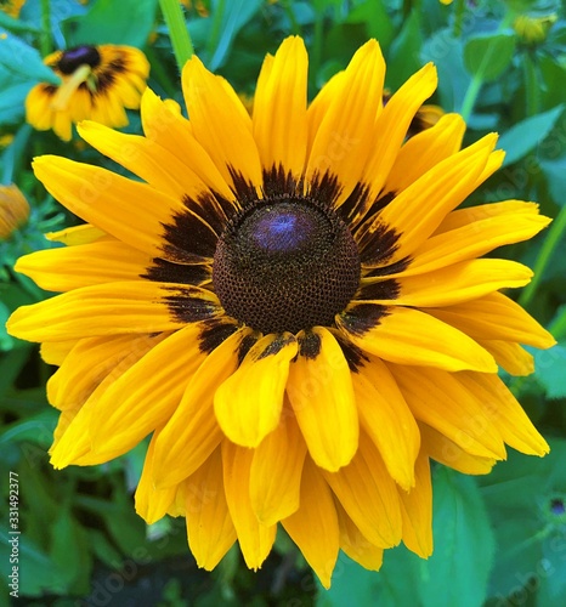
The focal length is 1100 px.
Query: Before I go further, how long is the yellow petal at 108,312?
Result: Looks like 3.1 centimetres.
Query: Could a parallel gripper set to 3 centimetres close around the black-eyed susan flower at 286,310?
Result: No
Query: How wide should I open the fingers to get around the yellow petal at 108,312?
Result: That'd be about 0.7 centimetres.
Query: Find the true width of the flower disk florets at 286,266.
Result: Best guess: 2.3 centimetres.
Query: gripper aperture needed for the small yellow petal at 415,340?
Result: 0.7 centimetres wide.
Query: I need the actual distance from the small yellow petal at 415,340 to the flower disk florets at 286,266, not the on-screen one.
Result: I'd say 2.5 centimetres.
